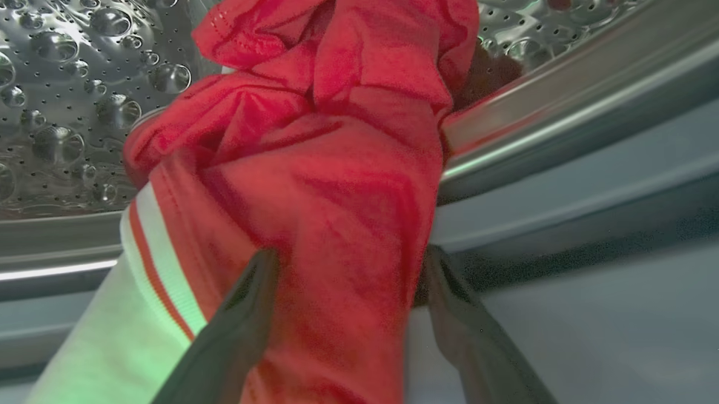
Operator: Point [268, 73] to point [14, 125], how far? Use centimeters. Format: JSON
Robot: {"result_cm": 17.8}
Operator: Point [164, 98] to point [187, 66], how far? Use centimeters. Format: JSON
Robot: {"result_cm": 2.7}
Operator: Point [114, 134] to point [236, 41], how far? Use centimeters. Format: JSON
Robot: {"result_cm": 13.6}
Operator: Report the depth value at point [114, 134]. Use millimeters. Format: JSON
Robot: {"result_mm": 219}
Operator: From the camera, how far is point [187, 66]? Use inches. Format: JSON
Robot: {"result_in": 9.5}
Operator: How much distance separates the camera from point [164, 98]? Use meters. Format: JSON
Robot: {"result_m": 0.233}
